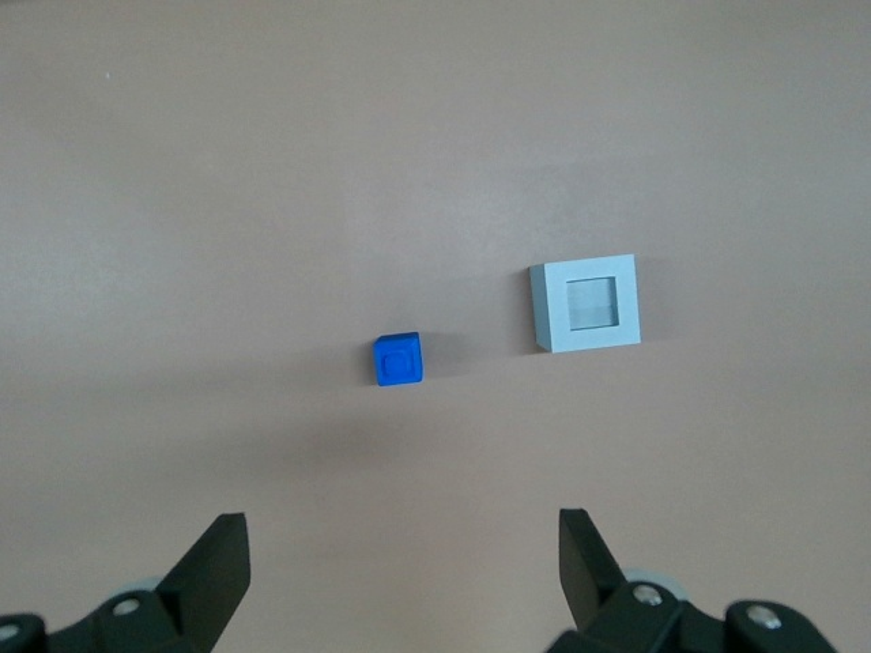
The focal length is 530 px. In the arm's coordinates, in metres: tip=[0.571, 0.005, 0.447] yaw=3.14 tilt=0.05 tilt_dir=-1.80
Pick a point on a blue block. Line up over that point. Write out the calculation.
Blue block: at (398, 354)
Spot straight below the gripper: (430, 344)
Offset right in the picture ~ -0.031 m
Offset up in the picture ~ 0.000 m
Picture right, in the arm's axes = (cos(yaw), sin(yaw)) = (cos(3.14), sin(3.14)) = (-1.000, 0.002)
Picture up, in the arm's axes = (-sin(yaw), cos(yaw)) = (-0.002, -1.000)
Move = offset right * picture right + offset up * picture up = -0.031 * (-1.000, 0.002) + 0.000 * (-0.002, -1.000) = (0.031, 0.000) m
New position = tip + move = (0.571, 0.005) + (0.031, 0.000) = (0.602, 0.005) m
Distance to move = sqrt(0.031**2 + 0.000**2) = 0.031 m
Already lined up (within 0.02 m)? 0.031 >= 0.02, so no
